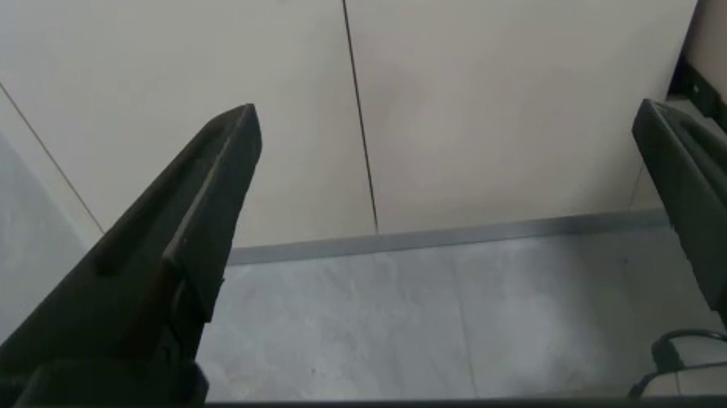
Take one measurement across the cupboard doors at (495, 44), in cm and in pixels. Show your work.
Actual size ≈ 40.0 cm
Edges: (351, 44), (681, 44)
Size in pixels = 681 − 351 = 330 px
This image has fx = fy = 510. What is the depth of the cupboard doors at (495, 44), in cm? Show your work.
Depth = focal length × actual size ÷ size in pixels = 510 × 40.0 ÷ 330 = 61.8 cm
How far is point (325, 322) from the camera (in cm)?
80.0
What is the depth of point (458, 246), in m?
0.902
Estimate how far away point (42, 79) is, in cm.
56.2
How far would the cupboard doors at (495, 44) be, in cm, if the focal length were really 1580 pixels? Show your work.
Depth = focal length × actual size ÷ size in pixels = 1580 × 40.0 ÷ 330 = 191.5 cm
